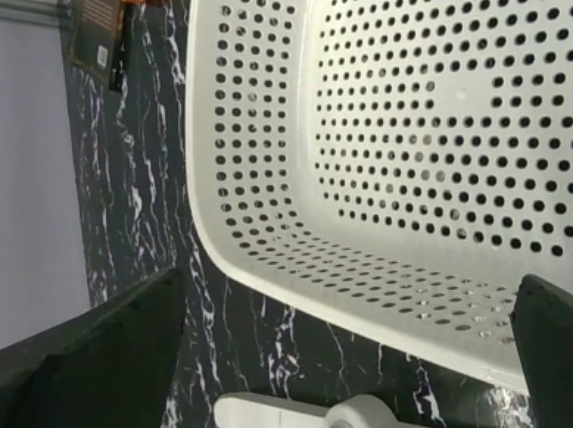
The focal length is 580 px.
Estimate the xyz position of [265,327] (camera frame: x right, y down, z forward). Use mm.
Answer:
(-17, 99, 509)

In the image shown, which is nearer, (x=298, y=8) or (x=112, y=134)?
(x=298, y=8)

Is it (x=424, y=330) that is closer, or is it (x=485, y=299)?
(x=424, y=330)

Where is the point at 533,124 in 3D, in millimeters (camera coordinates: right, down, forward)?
(126, -46, 282)

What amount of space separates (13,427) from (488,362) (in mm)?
180

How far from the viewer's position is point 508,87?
292 millimetres

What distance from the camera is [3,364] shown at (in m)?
0.09

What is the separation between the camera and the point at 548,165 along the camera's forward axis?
276 mm

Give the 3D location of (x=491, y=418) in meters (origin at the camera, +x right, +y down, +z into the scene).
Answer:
(0.116, 0.117, 0.318)

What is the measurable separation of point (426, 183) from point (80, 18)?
0.69m

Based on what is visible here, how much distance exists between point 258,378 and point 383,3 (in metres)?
0.34

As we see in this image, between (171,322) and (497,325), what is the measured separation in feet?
0.53

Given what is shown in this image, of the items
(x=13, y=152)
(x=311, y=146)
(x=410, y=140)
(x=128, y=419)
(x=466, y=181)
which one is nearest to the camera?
(x=128, y=419)

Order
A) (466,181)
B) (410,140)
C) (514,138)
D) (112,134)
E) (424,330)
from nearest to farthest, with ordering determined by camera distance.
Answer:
(424,330) < (514,138) < (466,181) < (410,140) < (112,134)

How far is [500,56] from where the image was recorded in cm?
29.7

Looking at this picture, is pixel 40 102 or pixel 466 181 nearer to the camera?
pixel 466 181

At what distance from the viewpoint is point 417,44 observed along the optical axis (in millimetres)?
344

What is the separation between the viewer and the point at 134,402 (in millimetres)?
120

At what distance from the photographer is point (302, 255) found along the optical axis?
382mm

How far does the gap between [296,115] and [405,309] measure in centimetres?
20.8

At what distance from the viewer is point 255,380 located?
52.8 centimetres

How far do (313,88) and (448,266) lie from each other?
0.18 m

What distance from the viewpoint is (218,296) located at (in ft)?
1.89
